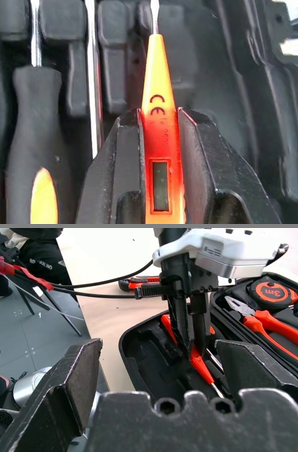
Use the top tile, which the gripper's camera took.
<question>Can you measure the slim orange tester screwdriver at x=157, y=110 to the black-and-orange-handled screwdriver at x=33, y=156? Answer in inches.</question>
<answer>The segment joining the slim orange tester screwdriver at x=157, y=110 and the black-and-orange-handled screwdriver at x=33, y=156 has a length of 1.9 in.</answer>
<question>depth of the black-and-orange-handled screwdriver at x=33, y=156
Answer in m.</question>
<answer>Relative to the camera, the black-and-orange-handled screwdriver at x=33, y=156 sits at a depth of 0.092 m.</answer>
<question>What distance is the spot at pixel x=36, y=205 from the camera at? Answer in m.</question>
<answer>Relative to the camera, the spot at pixel x=36, y=205 sits at a depth of 0.089 m.</answer>
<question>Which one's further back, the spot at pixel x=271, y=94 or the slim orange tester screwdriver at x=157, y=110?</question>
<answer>Checking the spot at pixel x=271, y=94 against the slim orange tester screwdriver at x=157, y=110, the farther from the camera turns out to be the spot at pixel x=271, y=94.</answer>
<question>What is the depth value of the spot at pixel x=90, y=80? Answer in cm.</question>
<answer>The range from the camera to the spot at pixel x=90, y=80 is 10.7 cm.</answer>
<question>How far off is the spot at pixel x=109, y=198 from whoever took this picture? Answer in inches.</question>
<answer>Seen from the camera, the spot at pixel x=109, y=198 lies at a depth of 2.4 in.</answer>
